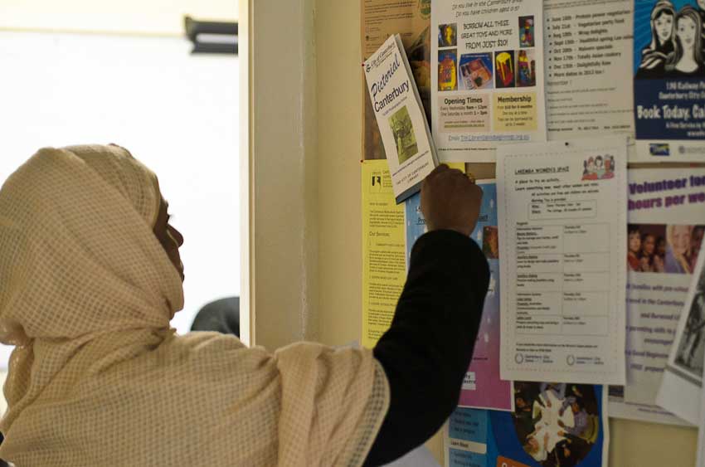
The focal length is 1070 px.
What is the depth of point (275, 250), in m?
1.525
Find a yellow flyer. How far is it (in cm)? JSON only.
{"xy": [380, 250], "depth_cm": 145.1}
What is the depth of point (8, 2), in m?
2.888
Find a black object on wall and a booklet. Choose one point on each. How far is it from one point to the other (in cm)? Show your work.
Black object on wall: pixel (211, 36), depth ≈ 323.9 cm
Booklet: pixel (399, 117), depth ≈ 139.7 cm
Difference in the image plane ≈ 66.0 cm
Depth difference = 323.9 - 139.7 = 184.2 cm
Straight-line distance = sqrt(difference in the image plane^2 + depth difference^2) = sqrt(66.0^2 + 184.2^2) = 195.7 cm
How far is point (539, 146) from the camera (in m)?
1.274
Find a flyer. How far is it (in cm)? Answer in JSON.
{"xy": [563, 260], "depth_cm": 126.0}
